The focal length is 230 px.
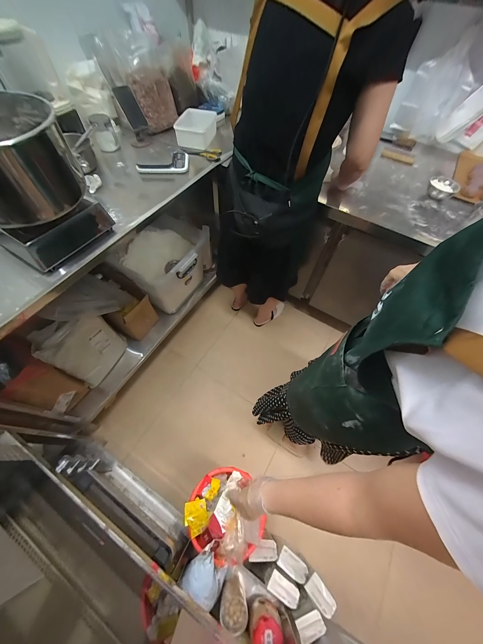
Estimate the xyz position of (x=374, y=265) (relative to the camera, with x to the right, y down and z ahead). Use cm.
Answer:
(78.4, -33.2, 136.5)

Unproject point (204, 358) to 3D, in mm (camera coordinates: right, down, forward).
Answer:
(-230, 226, 1433)

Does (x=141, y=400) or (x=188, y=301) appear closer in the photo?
(x=141, y=400)

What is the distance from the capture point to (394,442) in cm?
40.8

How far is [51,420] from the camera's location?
3.054ft

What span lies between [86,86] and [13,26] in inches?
10.02

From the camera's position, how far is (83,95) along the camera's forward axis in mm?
971

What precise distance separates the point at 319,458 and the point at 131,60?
194.1 cm

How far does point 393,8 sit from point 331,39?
0.389 meters

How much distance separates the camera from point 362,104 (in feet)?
1.928

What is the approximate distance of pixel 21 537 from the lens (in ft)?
1.512

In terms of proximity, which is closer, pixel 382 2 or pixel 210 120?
pixel 382 2

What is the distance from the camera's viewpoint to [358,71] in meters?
0.529

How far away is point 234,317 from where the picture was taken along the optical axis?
60.05 inches

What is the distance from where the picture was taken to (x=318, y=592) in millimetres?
777

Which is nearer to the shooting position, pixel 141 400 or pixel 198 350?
pixel 141 400

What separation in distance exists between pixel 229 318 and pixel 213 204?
67.0 cm

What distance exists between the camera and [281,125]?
805 millimetres

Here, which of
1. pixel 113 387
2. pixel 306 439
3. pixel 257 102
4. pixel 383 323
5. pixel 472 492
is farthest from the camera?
pixel 113 387

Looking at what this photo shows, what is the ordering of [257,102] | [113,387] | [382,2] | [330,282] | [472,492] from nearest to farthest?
[472,492] → [382,2] → [257,102] → [113,387] → [330,282]

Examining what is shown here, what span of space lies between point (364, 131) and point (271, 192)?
0.280m

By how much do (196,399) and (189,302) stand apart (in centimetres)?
58.3

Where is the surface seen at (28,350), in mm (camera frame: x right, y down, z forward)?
(-897, 121, 974)
